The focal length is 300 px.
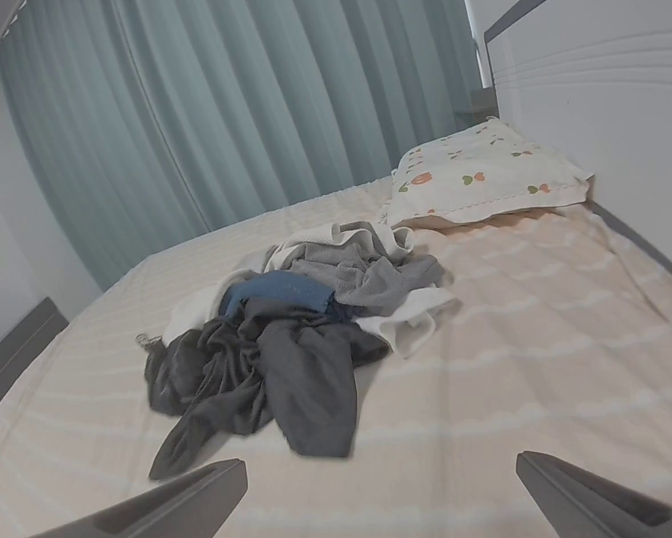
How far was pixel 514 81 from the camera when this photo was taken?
2.237 feet

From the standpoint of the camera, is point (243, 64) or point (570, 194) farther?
point (243, 64)

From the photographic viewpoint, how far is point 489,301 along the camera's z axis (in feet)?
1.139

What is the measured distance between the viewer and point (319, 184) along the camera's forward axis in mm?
1602

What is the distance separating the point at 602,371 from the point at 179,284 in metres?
1.052

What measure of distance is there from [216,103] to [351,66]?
0.739 metres

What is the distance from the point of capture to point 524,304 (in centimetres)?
32.1

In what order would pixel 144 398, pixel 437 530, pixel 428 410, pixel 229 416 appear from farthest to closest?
pixel 144 398, pixel 229 416, pixel 428 410, pixel 437 530

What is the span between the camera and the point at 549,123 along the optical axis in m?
0.539

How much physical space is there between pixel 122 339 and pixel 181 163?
1336 mm

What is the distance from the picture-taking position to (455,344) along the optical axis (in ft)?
1.018

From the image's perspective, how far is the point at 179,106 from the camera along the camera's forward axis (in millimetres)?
1531

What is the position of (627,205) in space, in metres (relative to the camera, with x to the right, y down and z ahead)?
(0.426, -0.114, 0.316)

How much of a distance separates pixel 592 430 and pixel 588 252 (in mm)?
296

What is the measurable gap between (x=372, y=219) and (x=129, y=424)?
66.9cm

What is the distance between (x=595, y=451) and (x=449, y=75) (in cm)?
156.2

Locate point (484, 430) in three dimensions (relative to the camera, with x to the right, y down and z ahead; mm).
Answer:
(127, 137, 210)

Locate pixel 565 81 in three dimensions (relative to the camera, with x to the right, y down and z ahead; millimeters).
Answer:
(412, -373, 415)

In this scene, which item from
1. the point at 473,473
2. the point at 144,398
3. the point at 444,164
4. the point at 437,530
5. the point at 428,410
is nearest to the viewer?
the point at 437,530

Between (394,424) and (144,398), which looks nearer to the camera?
(394,424)

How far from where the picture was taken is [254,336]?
0.370 meters

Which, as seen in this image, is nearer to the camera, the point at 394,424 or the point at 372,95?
the point at 394,424

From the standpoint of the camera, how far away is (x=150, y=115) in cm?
158.1
